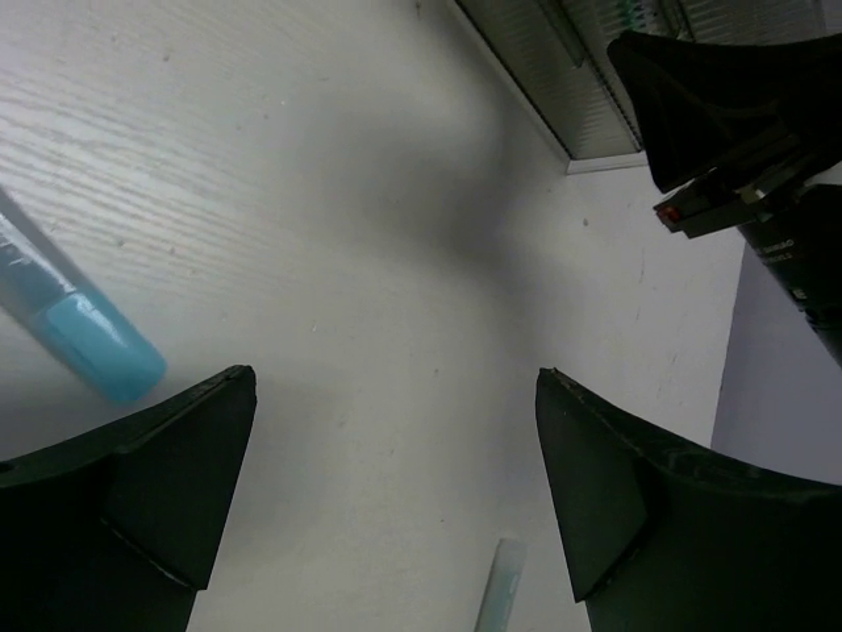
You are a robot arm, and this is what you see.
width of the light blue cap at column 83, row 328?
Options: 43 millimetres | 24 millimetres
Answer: 24 millimetres
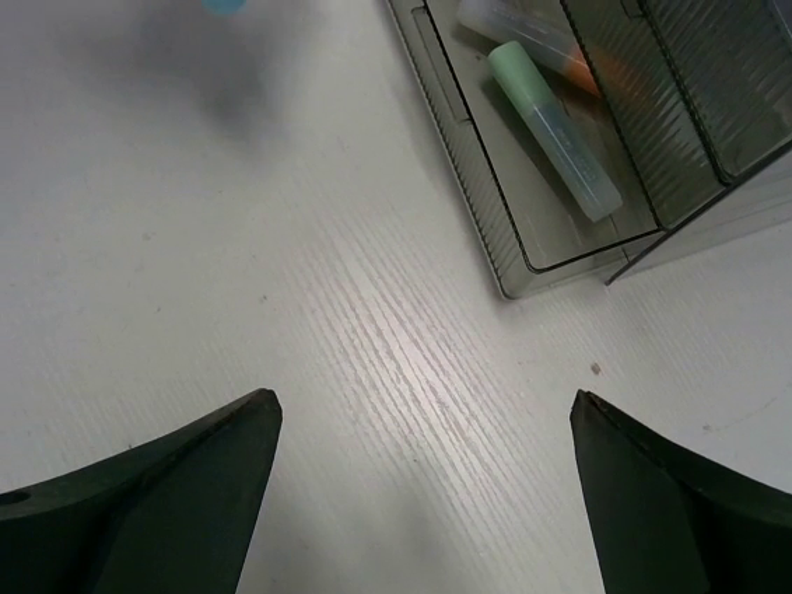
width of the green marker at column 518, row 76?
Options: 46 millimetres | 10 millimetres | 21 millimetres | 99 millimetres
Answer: 21 millimetres
